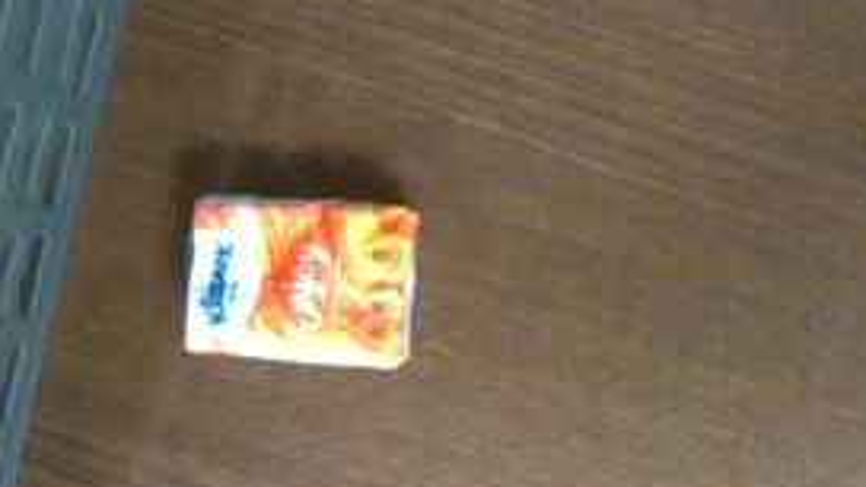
real length of the small orange box at 304,275 (cm)?
8 cm
Planning a pinch grasp on the small orange box at 304,275: how wide is it (cm)?
5 cm
